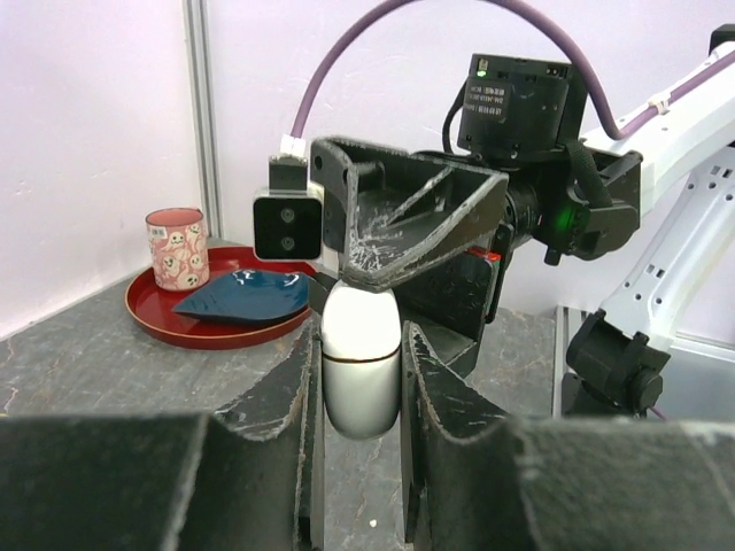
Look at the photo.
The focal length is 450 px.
camera-nearest of point (x=541, y=209) and point (x=586, y=130) = point (x=541, y=209)
further back: point (x=141, y=56) or point (x=617, y=312) = point (x=141, y=56)
point (x=670, y=395) depth from viewpoint = 0.600 m
point (x=396, y=77) distance from viewpoint = 0.735 m
Euclidean distance point (x=541, y=209) to point (x=670, y=395) = 0.473 m
